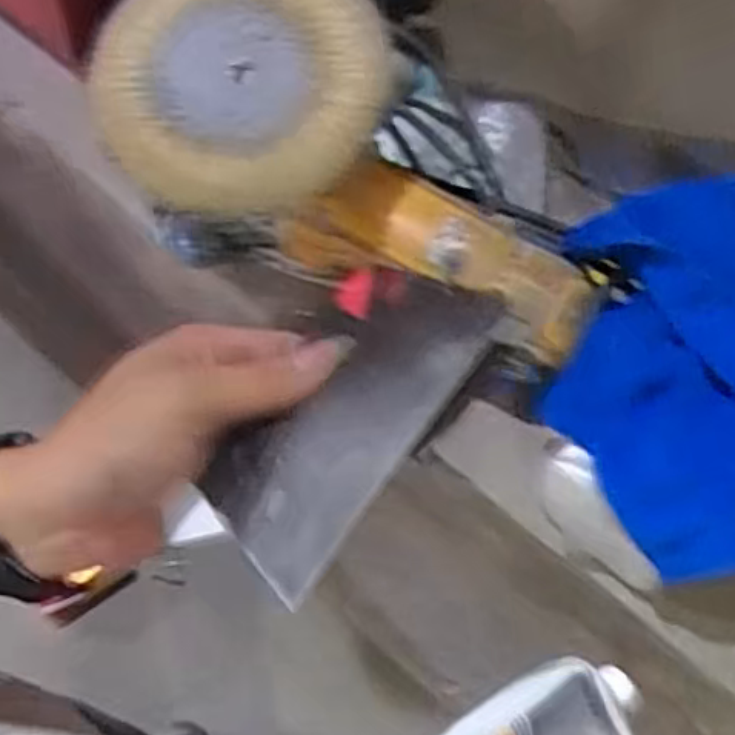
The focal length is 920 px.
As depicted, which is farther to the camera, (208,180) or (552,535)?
(552,535)

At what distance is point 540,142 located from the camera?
0.705 metres

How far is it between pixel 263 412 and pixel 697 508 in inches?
11.91

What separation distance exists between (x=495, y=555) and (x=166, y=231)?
0.340 m

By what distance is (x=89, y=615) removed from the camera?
131.1 centimetres

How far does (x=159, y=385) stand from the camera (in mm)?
336

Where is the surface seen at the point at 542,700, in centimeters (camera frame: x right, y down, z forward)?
(7.9, 15.1, 41.1)

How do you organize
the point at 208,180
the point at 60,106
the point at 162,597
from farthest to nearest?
the point at 162,597 > the point at 60,106 > the point at 208,180

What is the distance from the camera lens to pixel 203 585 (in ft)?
4.451

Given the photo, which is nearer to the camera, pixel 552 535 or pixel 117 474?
pixel 117 474

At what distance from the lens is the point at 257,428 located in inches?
14.04

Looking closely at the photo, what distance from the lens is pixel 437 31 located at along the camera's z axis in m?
0.702

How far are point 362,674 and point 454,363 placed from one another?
107.1cm

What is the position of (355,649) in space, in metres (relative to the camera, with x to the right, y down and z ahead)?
(-0.017, 0.416, 1.330)

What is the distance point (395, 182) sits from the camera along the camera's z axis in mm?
594

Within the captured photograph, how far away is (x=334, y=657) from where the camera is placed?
1.330m

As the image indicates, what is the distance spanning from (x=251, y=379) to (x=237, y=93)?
251mm

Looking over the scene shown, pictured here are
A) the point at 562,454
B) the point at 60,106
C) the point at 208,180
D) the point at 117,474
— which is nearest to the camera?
the point at 117,474

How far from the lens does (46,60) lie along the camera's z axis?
70.5cm

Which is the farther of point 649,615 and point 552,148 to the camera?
point 552,148

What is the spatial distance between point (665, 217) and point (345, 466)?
13.21 inches

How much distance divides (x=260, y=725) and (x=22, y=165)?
0.863 m

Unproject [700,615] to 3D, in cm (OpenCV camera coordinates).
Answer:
(21.7, 16.3, 59.9)
